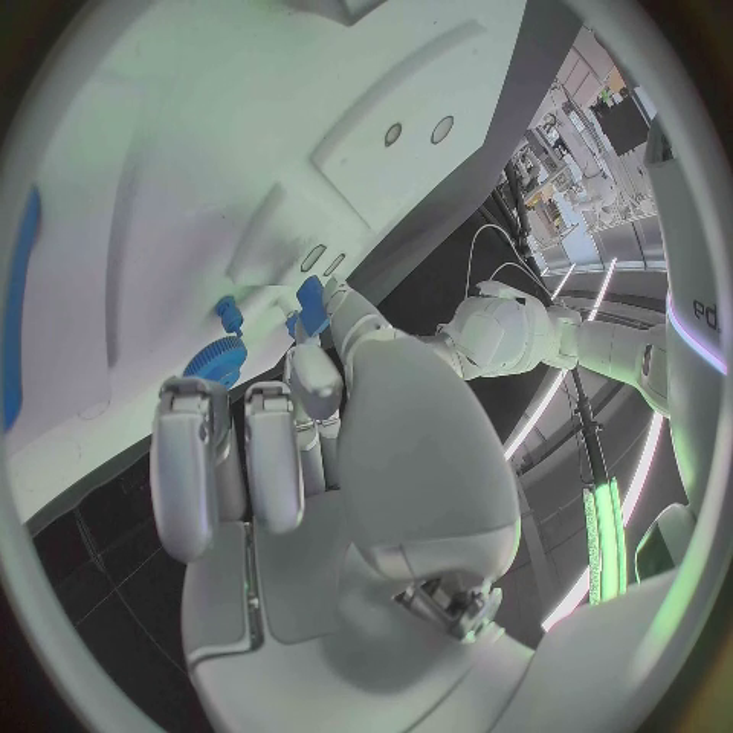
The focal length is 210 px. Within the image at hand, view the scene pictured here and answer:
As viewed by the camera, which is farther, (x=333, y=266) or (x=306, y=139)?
(x=333, y=266)

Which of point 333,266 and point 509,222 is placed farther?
point 509,222

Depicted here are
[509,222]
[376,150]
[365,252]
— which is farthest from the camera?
[509,222]

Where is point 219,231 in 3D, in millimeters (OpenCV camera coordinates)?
(-63, -49, 72)

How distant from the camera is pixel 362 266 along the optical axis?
257 millimetres

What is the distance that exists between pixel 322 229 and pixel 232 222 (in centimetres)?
6.3

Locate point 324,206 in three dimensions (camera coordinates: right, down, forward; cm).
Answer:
(-2.2, -7.9, 11.1)

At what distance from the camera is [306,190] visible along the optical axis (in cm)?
9.3

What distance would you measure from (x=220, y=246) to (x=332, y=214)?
73mm

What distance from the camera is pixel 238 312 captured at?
11.5 cm

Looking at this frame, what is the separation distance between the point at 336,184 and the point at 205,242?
0.070 metres

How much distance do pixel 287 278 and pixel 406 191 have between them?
0.118 metres

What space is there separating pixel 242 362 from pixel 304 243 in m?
0.103

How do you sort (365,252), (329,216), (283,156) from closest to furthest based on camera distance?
(283,156), (329,216), (365,252)

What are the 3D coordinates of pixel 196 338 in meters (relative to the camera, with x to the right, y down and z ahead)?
(-0.111, -0.015, 0.113)

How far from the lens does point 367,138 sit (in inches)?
3.08

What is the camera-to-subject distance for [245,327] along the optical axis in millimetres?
160

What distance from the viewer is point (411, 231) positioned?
0.271 m

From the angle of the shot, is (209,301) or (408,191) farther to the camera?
(408,191)

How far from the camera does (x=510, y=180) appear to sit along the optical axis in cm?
43.5

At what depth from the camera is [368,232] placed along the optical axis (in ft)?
0.602

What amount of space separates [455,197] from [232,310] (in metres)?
0.339

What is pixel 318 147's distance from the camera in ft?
0.244
